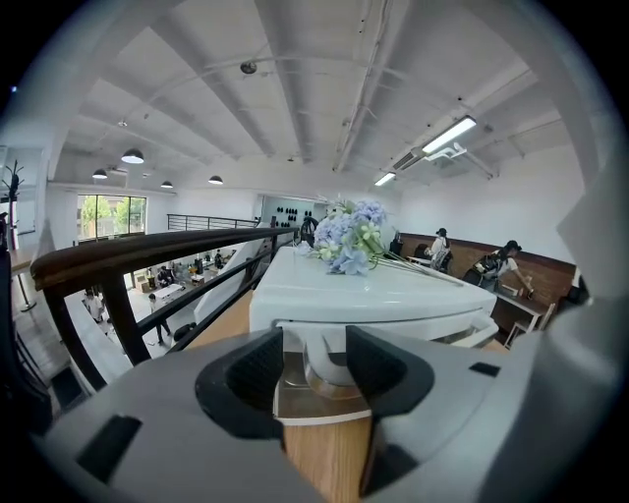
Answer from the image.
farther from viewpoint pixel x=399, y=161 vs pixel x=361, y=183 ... pixel x=361, y=183
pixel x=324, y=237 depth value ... 0.20 m
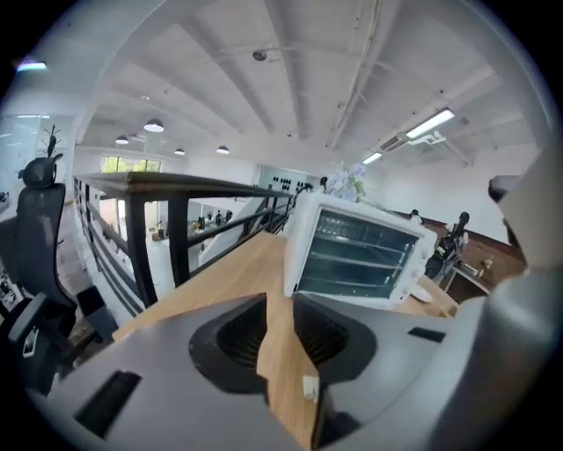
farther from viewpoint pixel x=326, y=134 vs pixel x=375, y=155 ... pixel x=326, y=134
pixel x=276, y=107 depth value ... 3.45 m
